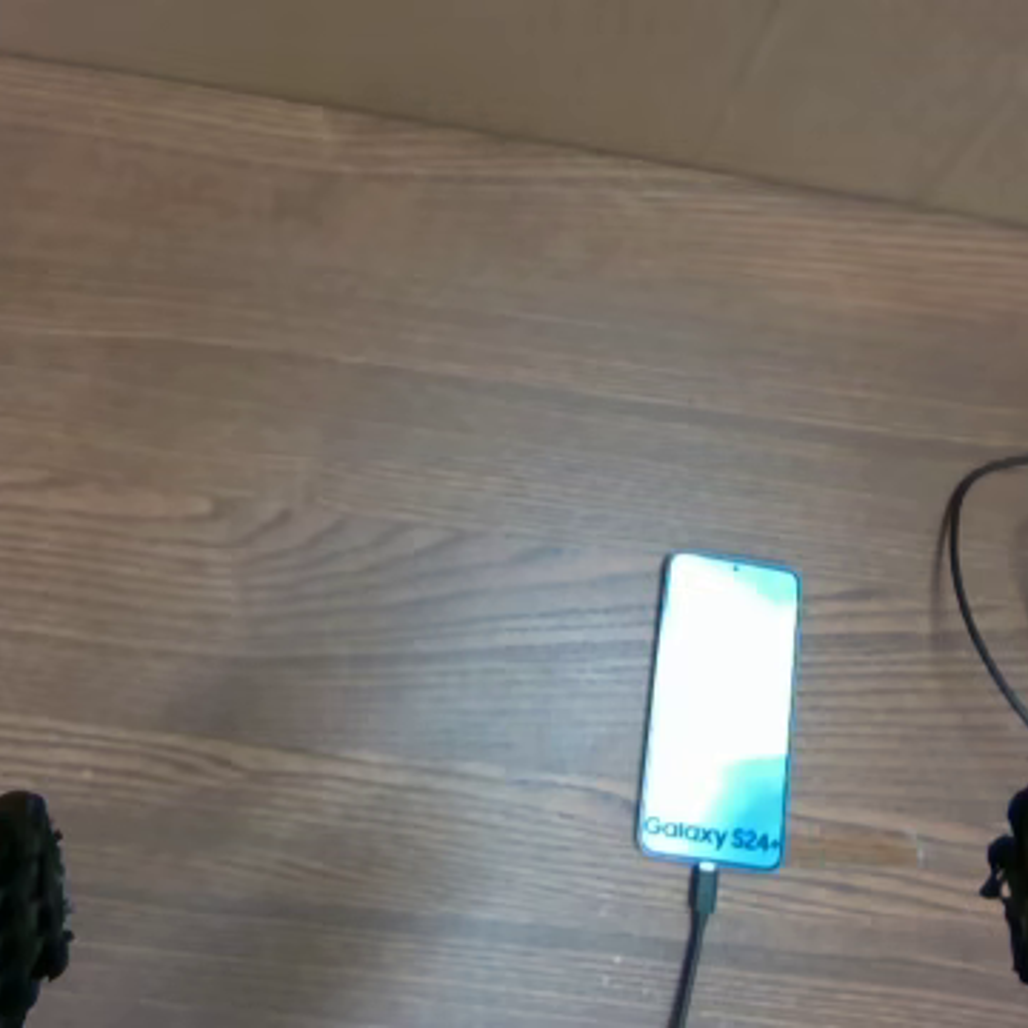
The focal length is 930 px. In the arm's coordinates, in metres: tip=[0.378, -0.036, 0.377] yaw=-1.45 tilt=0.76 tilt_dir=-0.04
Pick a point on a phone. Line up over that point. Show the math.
Phone: at (723, 666)
Going straight down, the gripper lands at: (388, 803)
Gap right in the image ≈ 0.173 m
Gap up in the image ≈ 0.071 m
Image right, in the arm's axes = (cos(yaw), sin(yaw)) = (cos(-1.45), sin(-1.45)) = (0.121, -0.993)
Image up, in the arm's axes = (-sin(yaw), cos(yaw)) = (0.993, 0.121)
Move = gap right × image right + gap up × image up = 0.173 × (0.121, -0.993) + 0.071 × (0.993, 0.121) = (0.091, -0.163) m
New position = tip + move = (0.378, -0.036) + (0.091, -0.163) = (0.469, -0.199) m
Distance to move = √(0.091² + (-0.163)²) = 0.187 m
Lined up already (within 0.02 m)? 0.187 ≥ 0.02, so no
